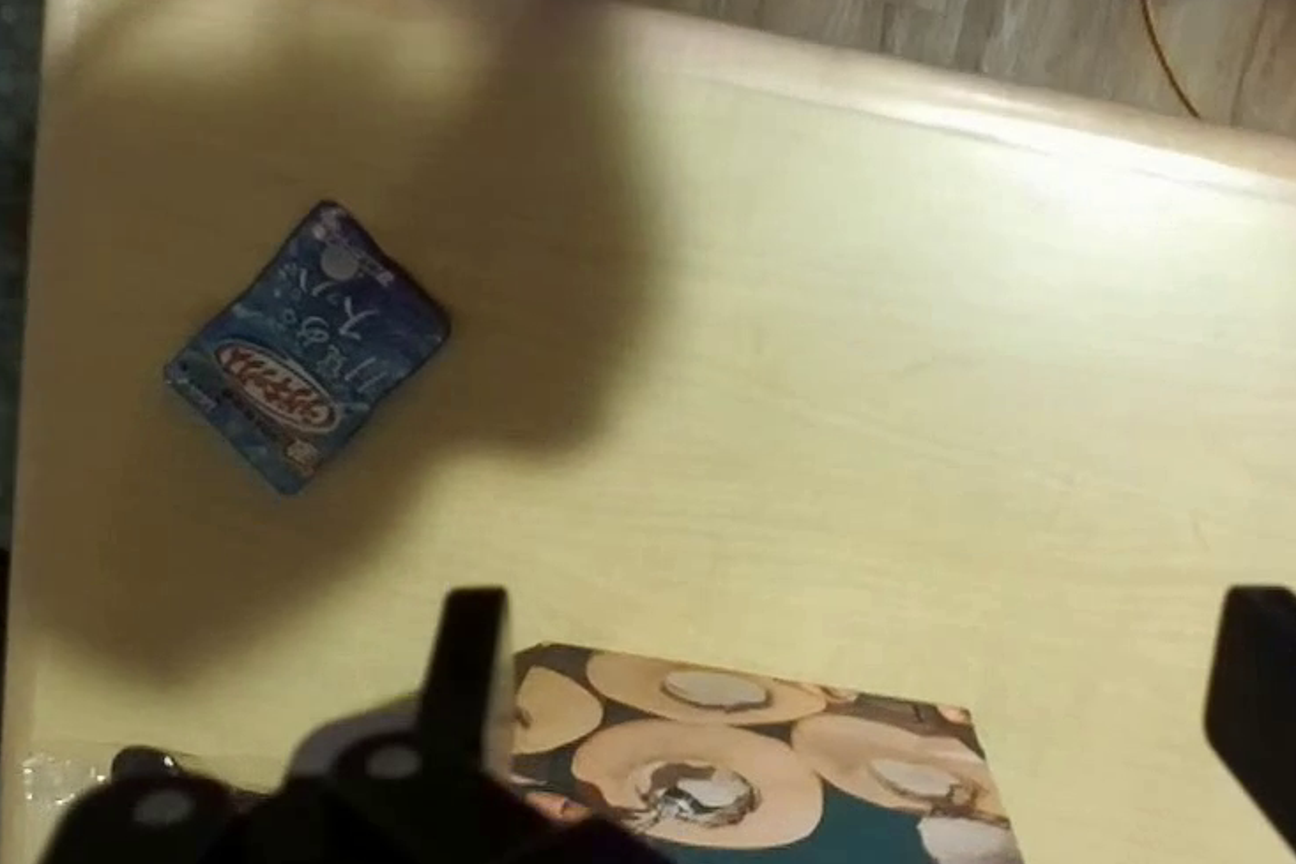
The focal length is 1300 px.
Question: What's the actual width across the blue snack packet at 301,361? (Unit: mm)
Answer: Maybe 78 mm.

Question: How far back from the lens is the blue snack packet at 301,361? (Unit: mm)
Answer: 589 mm or so.

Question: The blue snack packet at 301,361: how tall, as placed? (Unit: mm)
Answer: It stands 22 mm high.

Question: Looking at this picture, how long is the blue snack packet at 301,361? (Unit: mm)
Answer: My estimate is 113 mm.

